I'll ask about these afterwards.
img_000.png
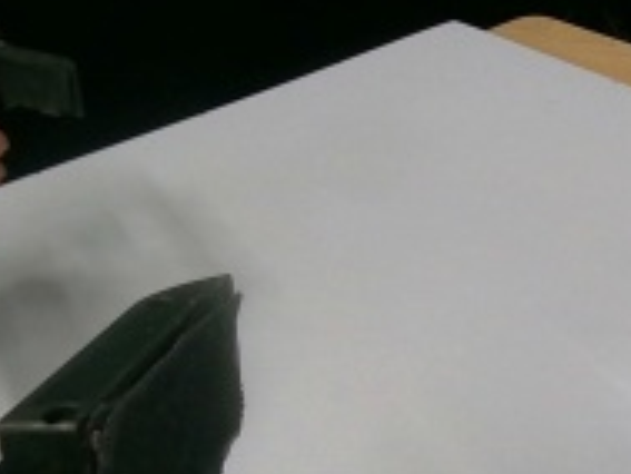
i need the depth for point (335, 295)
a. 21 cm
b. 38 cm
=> b.
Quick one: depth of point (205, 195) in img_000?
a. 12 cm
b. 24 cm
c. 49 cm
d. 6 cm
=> c.
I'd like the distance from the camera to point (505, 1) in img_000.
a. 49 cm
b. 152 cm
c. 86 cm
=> b.
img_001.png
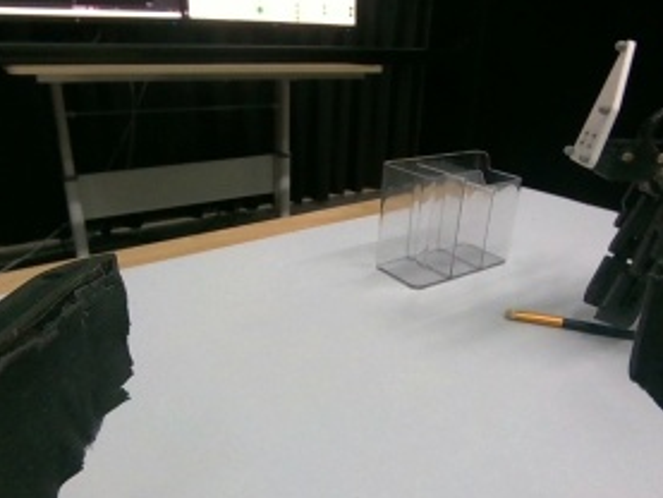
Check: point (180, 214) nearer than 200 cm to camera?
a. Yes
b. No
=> b.
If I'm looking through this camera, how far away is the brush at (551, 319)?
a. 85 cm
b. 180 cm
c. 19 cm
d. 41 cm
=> d.
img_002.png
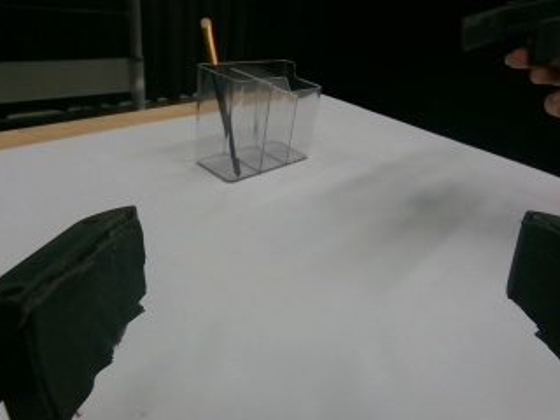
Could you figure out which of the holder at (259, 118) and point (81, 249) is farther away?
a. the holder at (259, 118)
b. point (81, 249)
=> a.
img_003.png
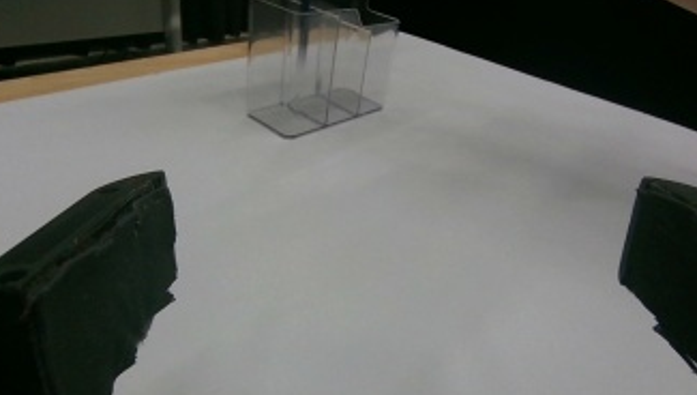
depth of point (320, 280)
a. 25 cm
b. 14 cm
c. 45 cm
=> a.
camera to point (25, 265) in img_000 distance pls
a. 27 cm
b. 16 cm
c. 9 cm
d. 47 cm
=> d.
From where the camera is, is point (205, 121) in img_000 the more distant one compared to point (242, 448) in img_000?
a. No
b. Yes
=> b.
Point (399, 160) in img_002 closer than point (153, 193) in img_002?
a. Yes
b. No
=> b.
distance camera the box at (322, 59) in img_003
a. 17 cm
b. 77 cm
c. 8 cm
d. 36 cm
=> d.
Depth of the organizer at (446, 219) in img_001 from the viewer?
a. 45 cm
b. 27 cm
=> a.
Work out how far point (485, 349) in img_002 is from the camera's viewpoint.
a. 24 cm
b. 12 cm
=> a.
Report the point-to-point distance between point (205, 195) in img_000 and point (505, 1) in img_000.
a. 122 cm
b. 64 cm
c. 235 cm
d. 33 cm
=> a.
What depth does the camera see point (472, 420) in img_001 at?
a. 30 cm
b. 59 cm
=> a.
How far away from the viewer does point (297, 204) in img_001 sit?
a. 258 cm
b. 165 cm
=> a.
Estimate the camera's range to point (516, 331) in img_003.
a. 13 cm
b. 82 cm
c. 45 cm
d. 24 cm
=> d.
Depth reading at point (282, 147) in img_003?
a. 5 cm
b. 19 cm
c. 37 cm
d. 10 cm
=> c.
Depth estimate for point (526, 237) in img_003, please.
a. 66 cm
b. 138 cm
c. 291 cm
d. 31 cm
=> d.
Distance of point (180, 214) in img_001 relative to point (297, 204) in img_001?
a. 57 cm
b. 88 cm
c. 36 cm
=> a.
